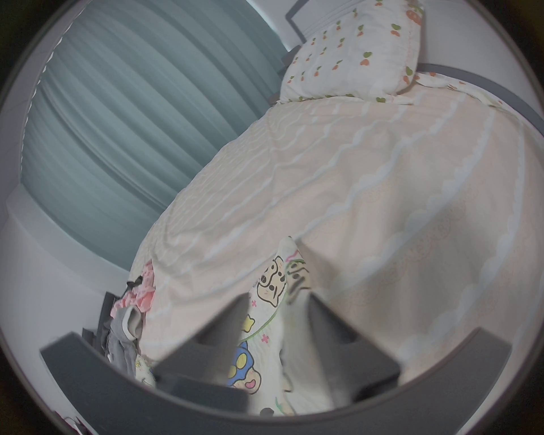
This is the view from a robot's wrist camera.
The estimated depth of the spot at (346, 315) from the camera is 0.095 meters.
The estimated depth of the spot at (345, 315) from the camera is 0.095 meters.
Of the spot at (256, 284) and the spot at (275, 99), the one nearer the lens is the spot at (256, 284).
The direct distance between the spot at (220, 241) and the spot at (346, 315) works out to 0.226 meters.
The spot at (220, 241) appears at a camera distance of 0.257 meters.
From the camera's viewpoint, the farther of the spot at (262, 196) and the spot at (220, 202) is the spot at (220, 202).
